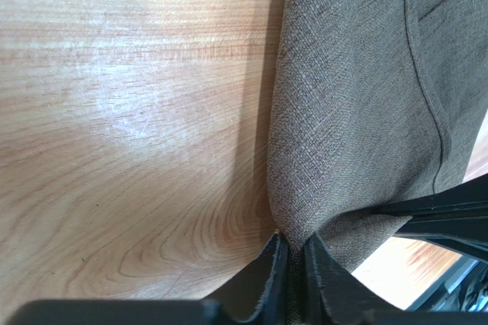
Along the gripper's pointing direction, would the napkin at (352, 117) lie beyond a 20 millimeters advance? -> Yes
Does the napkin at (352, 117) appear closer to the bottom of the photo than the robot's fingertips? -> No
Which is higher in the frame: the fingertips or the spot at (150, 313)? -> The fingertips
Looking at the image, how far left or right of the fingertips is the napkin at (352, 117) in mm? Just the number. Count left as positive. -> -25
